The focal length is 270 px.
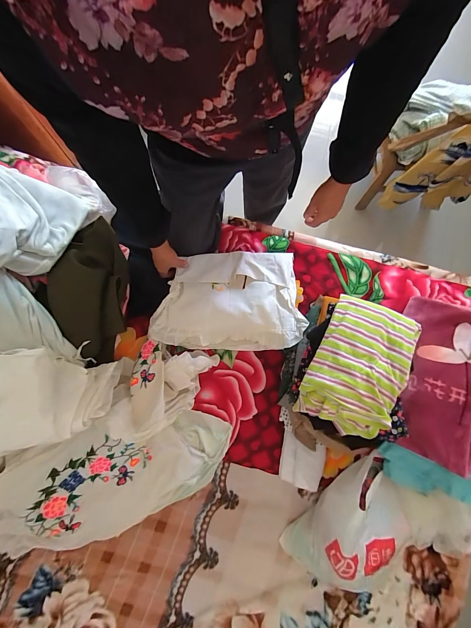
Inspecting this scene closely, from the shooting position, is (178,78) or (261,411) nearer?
(178,78)

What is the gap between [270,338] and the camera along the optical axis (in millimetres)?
677

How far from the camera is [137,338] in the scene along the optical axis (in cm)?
73.3

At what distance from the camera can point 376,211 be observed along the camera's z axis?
139.8cm

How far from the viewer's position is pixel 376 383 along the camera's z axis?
515 mm

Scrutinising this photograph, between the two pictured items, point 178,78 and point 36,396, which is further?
point 36,396

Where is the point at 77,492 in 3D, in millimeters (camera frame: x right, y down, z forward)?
(-368, 415, 647)

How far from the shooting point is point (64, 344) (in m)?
0.60

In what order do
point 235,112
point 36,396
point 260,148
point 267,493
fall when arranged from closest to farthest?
1. point 235,112
2. point 260,148
3. point 36,396
4. point 267,493

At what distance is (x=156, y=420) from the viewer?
54.7 centimetres

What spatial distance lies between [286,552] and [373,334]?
0.59 meters

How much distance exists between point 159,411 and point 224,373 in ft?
0.69

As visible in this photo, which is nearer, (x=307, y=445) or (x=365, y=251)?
(x=307, y=445)

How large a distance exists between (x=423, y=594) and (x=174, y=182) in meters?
1.14

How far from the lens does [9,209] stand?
21.32 inches

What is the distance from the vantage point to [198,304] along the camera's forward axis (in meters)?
0.69

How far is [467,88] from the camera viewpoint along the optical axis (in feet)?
3.16

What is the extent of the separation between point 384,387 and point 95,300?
2.086 ft

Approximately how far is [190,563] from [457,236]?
1.74m

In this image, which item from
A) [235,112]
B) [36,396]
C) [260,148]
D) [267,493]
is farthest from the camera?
[267,493]

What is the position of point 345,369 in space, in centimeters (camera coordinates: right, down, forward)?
(21.2, 10.7, 53.0)

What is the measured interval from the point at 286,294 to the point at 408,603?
812 millimetres

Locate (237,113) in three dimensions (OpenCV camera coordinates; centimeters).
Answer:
(0.2, -20.8, 28.0)
